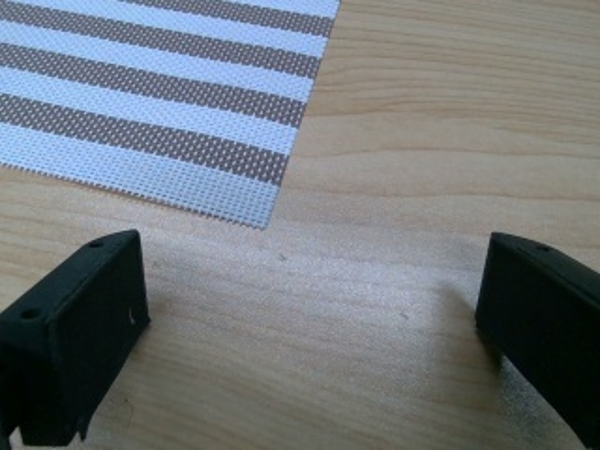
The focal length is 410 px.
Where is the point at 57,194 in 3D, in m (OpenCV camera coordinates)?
(-0.070, -0.009, 0.113)

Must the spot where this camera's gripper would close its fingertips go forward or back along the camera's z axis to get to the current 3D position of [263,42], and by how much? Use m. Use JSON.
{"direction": "forward", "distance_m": 0.035}

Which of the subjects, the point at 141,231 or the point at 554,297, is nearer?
the point at 554,297

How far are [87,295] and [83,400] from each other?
0.016m

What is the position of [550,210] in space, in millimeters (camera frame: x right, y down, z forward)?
(71, -4, 120)

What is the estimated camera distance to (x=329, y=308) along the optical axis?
102mm

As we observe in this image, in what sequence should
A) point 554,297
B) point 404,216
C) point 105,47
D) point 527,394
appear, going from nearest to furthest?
point 554,297
point 527,394
point 404,216
point 105,47

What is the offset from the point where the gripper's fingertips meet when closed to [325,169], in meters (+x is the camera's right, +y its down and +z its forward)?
(0.005, -0.023, 0.009)

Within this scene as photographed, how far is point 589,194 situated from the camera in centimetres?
12.3

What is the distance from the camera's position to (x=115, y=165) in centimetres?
11.8

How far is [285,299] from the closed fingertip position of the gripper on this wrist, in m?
0.017

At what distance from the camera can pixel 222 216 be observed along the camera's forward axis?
0.112 m

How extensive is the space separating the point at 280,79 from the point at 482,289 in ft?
0.304

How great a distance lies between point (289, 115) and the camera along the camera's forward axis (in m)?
0.131

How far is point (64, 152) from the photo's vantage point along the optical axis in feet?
0.393

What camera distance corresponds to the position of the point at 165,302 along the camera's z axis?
0.328ft

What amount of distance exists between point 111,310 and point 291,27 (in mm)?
125

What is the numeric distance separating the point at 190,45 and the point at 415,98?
8.1 centimetres

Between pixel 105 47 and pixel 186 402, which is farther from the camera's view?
pixel 105 47

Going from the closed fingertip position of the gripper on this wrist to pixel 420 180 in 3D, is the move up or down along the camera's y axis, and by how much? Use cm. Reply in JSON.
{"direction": "up", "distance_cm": 1.9}

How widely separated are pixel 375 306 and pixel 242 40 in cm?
10.6

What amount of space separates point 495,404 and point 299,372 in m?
0.045

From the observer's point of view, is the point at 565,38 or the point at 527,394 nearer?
the point at 527,394

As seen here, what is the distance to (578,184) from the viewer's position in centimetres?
12.5

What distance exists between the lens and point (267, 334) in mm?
98

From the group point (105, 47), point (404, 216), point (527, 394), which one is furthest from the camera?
point (105, 47)

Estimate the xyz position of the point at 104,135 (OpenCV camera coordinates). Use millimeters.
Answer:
(-61, -28, 123)
